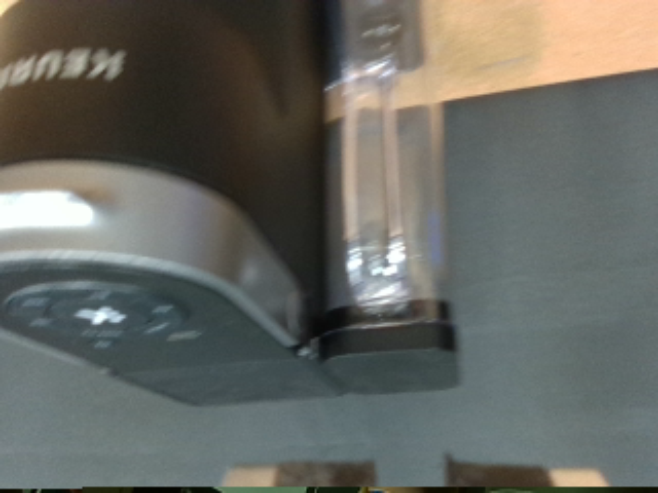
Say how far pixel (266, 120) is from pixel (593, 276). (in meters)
About 0.366 m.
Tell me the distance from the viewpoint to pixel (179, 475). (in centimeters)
About 55.5 cm.
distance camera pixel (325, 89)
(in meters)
About 0.432 m.
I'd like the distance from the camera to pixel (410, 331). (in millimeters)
About 340 mm.
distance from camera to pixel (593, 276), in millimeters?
About 544 mm.
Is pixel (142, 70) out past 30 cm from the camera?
No.
